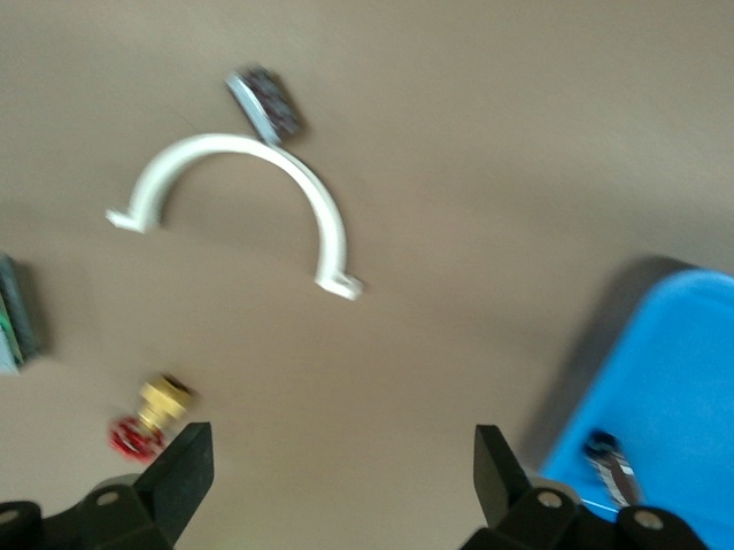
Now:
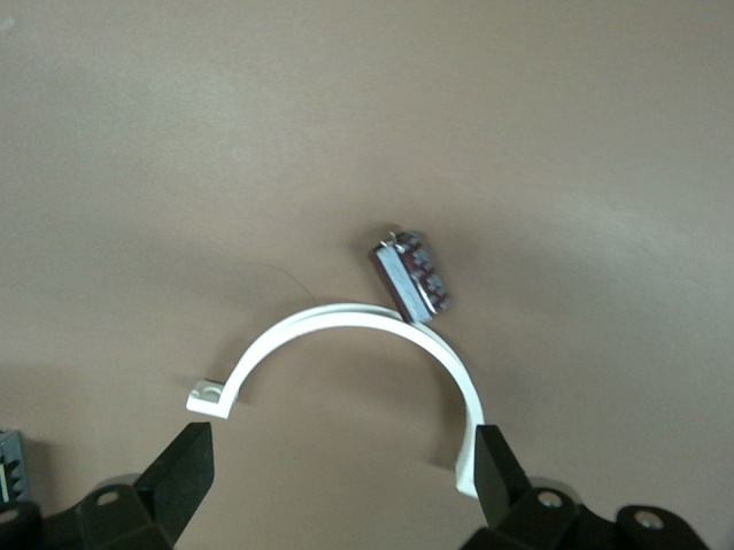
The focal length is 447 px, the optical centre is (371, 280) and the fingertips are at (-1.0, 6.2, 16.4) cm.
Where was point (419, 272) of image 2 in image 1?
[267, 100]
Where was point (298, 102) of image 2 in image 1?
out of view
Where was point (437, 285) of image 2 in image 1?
[284, 112]
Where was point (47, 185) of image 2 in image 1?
out of view
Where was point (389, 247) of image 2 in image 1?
[239, 79]
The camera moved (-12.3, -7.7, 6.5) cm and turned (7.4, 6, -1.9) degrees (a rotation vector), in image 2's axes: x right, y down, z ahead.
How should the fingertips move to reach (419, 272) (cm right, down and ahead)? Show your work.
In image 1: (267, 100)
Lens distortion: small
With the camera's turn undone = (267, 100) rotated by (-7.4, -6, 1.9) degrees = (227, 156)
Shift in x = 227 - 419 = -192 px
Pixels from centre = 227 - 371 = -144 px
Depth = (focal length * move right - pixels from centre * move ahead) / shift = (447 * (-12.3) - (-144) * 6.5) / (-192) = (-5498.1 - (-936)) / (-192) = -4562.1 / (-192) = 23.8 cm
Right of the camera = (x - centre x) * depth / focal length = (419 - 371) * 23.8 / 447 = 2.6 cm
Down from the camera = (y - centre y) * depth / focal length = (272 - 280) * 23.8 / 447 = -0.4 cm
Offset = (right, down, depth) - fingertips = (2.6, -0.4, 23.8) - (-1.0, 6.2, 16.4) = (3.6, -6.6, 7.4) cm
Between the fingers? no
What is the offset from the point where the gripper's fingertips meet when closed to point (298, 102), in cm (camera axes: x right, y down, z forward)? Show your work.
In image 1: out of view, so can't triangulate
Estimated depth ≈ 24.7 cm
Right of the camera = (x - centre x) * depth / focal length = (298 - 371) * 24.7 / 447 = -4.0 cm
Down from the camera = (y - centre y) * depth / focal length = (102 - 280) * 24.7 / 447 = -9.8 cm
Offset = (right, down, depth) - fingertips = (-4.0, -9.8, 24.7) - (-1.0, 6.2, 16.4) = (-3.0, -16.0, 8.3) cm
Between the fingers? no
